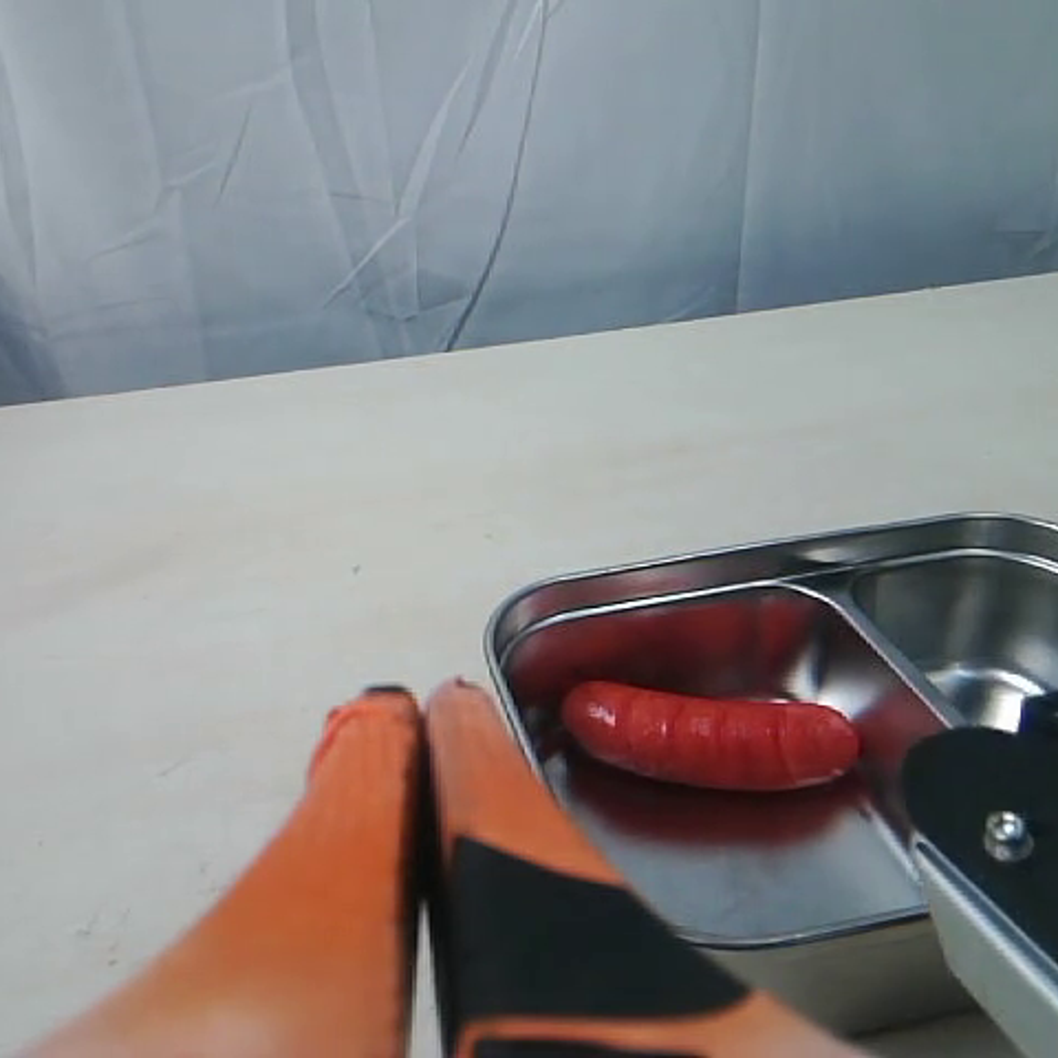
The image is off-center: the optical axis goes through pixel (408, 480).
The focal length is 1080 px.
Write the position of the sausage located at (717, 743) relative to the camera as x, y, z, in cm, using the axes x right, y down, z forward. (9.9, 8.5, 34.9)
